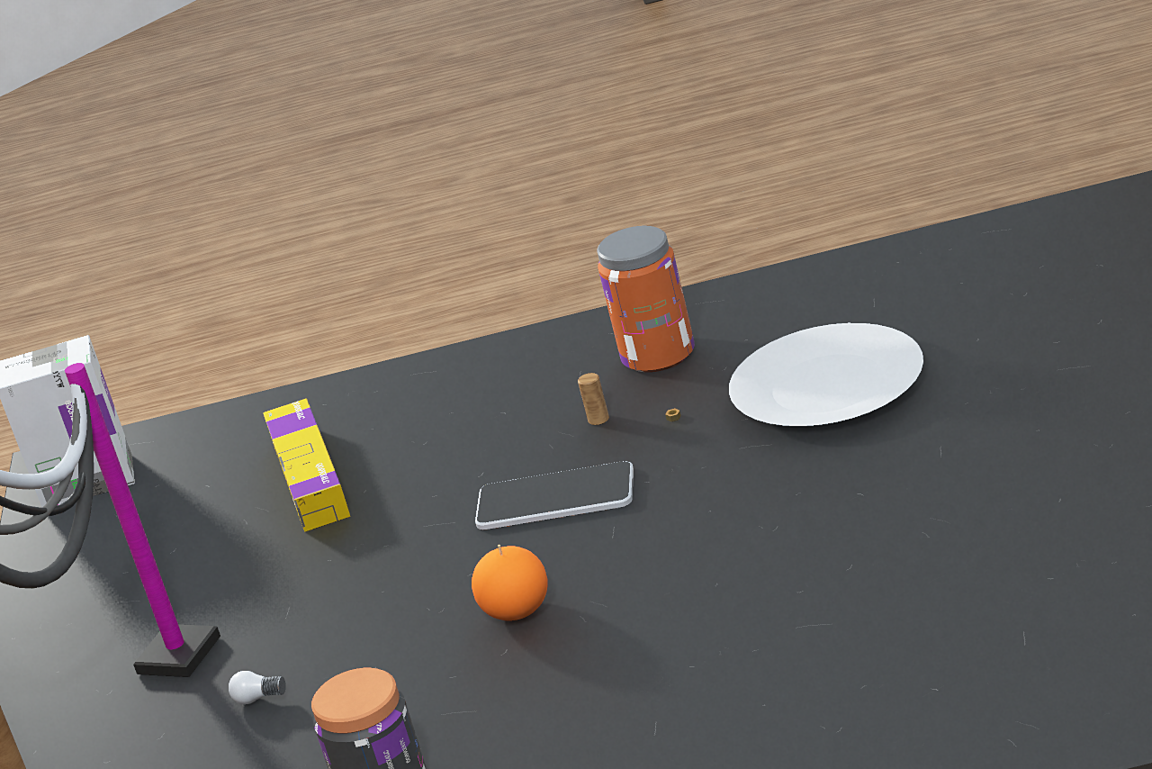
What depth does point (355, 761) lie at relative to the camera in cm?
214.0

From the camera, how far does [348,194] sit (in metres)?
4.929

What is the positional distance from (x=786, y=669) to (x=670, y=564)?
21.3 cm

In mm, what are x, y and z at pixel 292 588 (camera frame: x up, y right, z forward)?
(-193, -269, 2501)

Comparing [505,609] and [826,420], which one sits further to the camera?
[826,420]

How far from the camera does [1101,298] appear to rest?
2.632 metres

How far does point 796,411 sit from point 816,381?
55 mm

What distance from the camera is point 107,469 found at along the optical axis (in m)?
2.332

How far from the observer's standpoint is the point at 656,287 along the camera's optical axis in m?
2.656

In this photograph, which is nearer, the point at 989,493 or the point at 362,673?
the point at 362,673

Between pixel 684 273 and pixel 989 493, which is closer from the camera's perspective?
pixel 989 493

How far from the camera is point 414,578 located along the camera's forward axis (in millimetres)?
2468

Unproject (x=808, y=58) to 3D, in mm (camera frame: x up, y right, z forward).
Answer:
(619, 441, 4997)

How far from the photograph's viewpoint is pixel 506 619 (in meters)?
2.351

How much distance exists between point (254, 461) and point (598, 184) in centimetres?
206.9

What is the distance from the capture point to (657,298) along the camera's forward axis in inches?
104.77

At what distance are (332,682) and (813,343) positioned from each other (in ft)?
2.351
